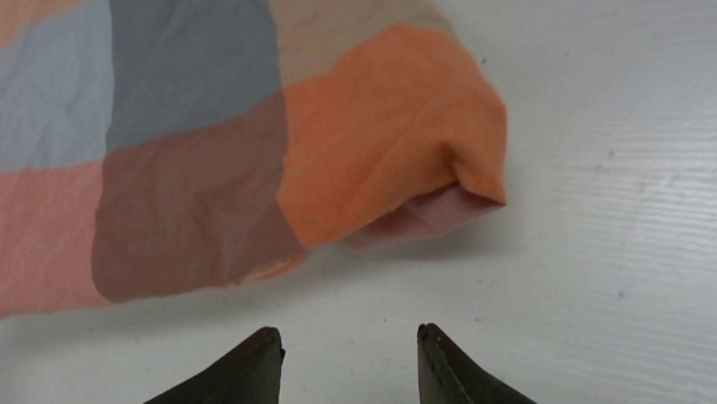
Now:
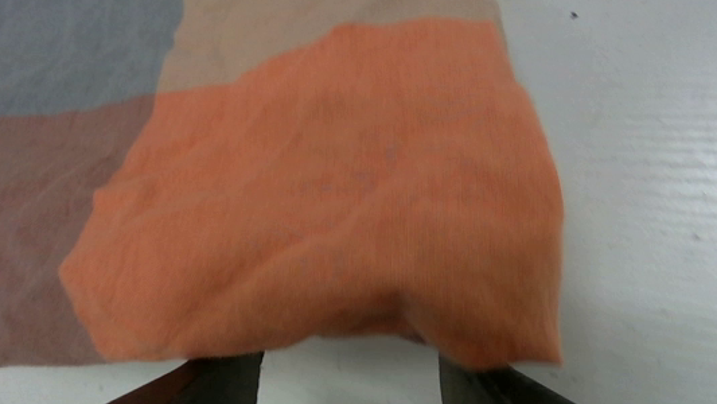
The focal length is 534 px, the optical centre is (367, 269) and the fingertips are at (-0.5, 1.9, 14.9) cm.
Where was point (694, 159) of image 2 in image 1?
[554, 144]
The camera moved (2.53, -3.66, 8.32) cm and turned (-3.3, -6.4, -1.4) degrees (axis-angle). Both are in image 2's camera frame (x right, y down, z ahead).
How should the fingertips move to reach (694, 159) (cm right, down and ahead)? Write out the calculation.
In image 1: (554, 144)
Lens distortion: small
With the camera's turn undone = (554, 144) rotated by (3.3, 6.4, 1.4) degrees = (631, 110)
Disparity in x = 631 − 694 = -63 px
Pixels from centre = 631 − 367 = 264 px
Depth = (focal length × move right − pixels from centre × move ahead) / disparity = (534 × 2.53 − 264 × 8.32) / (-63) = (1351.02 − 2196.48) / (-63) = -845.46 / (-63) = 13.4 cm
Right of the camera = (x − centre x) × depth / focal length = (694 − 367) × 13.4 / 534 = 8.2 cm
Down from the camera = (y − centre y) × depth / focal length = (159 − 269) × 13.4 / 534 = -2.8 cm
From the fingertips = (right, down, depth) − fingertips = (8.2, -2.8, 13.4) − (-0.5, 1.9, 14.9) = (8.7, -4.7, -1.5) cm
Between the fingers? no
